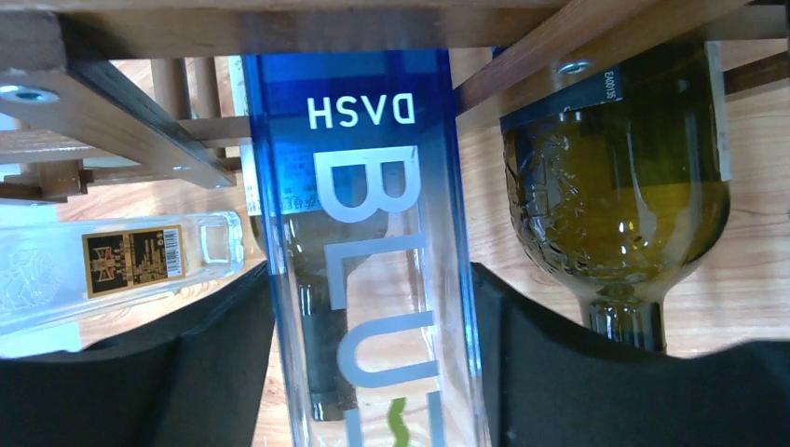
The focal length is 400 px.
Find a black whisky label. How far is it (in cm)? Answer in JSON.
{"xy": [132, 258], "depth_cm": 30.0}
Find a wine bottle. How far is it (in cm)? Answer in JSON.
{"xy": [618, 162], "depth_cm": 12.5}
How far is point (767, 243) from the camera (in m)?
0.19
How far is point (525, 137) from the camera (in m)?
0.14
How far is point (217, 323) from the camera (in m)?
0.09
